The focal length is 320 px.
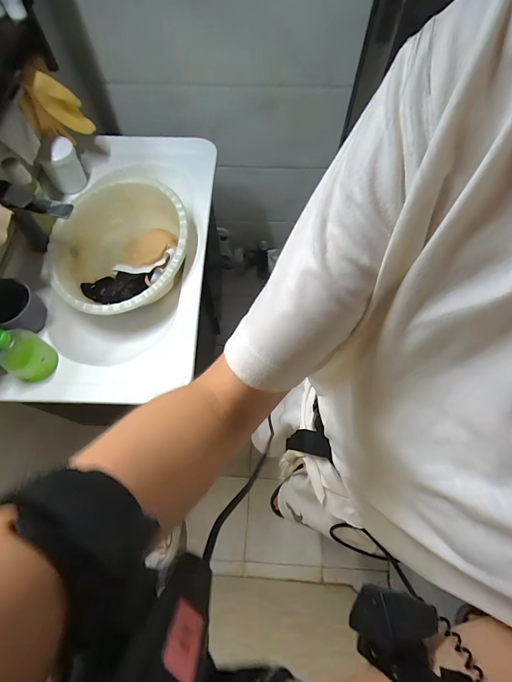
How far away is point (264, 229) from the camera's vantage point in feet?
5.554

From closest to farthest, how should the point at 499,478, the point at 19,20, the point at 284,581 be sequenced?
1. the point at 499,478
2. the point at 19,20
3. the point at 284,581

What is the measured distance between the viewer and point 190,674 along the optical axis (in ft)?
0.334

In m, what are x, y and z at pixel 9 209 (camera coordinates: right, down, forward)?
(-0.457, -0.243, 0.600)

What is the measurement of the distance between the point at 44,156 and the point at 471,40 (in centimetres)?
90.2

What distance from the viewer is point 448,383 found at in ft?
0.651

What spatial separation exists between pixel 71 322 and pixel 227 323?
1123 millimetres

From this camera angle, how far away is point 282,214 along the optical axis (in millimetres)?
1594

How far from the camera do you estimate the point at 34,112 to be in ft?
2.325

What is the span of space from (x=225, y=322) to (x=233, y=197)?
0.665 m

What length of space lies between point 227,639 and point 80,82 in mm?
1591

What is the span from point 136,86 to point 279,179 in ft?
2.032

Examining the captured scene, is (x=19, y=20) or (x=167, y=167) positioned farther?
(x=167, y=167)

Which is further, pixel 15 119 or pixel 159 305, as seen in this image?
pixel 159 305

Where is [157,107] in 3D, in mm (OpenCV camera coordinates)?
(-351, -834, 1160)

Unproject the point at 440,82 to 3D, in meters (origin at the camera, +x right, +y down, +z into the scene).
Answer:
(0.080, -0.112, 0.140)

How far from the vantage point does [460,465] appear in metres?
0.204

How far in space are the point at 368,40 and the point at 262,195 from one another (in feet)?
2.132

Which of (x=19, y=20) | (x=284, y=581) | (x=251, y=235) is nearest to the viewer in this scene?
(x=19, y=20)

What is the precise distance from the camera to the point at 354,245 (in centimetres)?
17.2

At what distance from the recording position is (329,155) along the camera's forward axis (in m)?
1.322

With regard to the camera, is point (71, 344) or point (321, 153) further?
point (321, 153)

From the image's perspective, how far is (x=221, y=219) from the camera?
1628 millimetres
